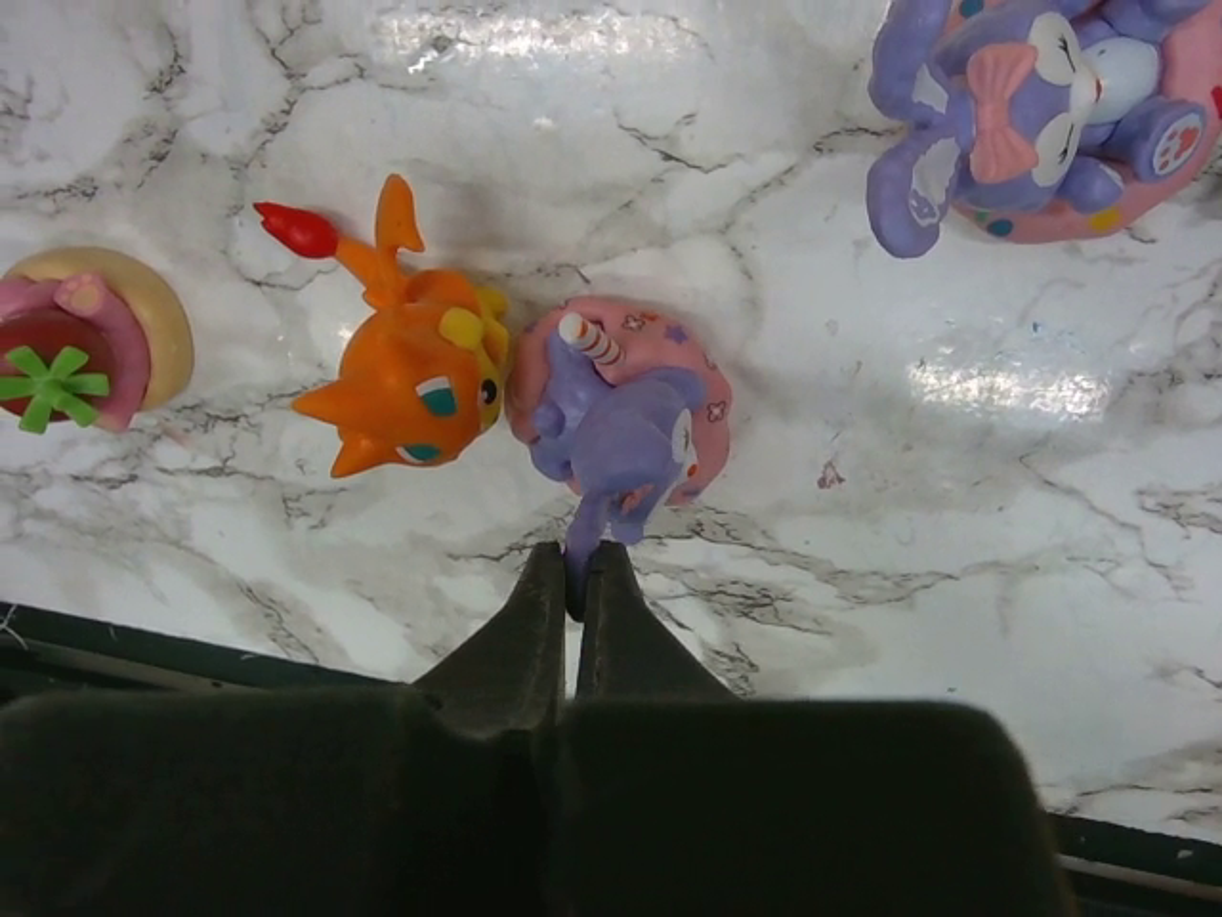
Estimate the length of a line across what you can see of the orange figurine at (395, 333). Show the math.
True span ≈ 6.1 cm
Opposite edges: (374, 219), (421, 464)
Span in the image = √((421 - 374)² + (464 - 219)²) = 249 px
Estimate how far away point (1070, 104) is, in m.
0.13
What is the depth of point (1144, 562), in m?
0.20
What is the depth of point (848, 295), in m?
0.19
